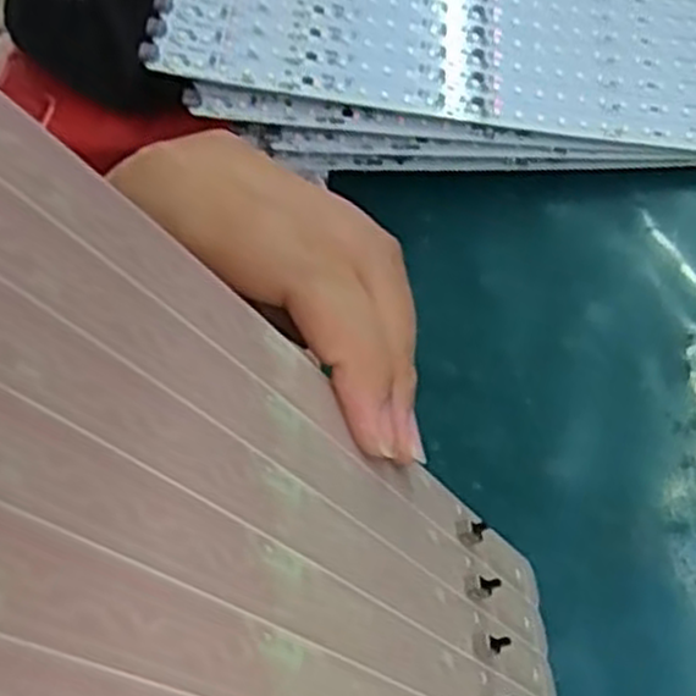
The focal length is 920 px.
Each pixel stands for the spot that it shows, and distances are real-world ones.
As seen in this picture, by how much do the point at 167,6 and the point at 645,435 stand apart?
286 mm

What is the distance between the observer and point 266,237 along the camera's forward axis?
0.22 m

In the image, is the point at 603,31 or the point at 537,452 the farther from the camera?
the point at 603,31

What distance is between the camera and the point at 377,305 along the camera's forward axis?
22.4 cm

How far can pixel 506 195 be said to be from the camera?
432 mm

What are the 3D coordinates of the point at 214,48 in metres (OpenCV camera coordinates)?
(-0.056, -0.130, 0.432)

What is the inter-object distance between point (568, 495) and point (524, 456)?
0.02 metres

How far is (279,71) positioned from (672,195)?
0.613ft

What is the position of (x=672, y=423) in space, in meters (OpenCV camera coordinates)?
(0.124, 0.029, 0.341)

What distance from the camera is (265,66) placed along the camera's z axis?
430 mm

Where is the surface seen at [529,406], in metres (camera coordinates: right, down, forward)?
(0.071, 0.023, 0.355)

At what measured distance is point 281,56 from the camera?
435 millimetres

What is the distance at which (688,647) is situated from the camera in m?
0.29

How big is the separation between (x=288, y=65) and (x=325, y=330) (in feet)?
0.82

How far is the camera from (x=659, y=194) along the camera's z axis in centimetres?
42.7

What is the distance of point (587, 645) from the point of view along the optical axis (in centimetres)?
29.2

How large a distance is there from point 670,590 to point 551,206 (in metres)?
0.19

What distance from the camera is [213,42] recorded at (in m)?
0.43
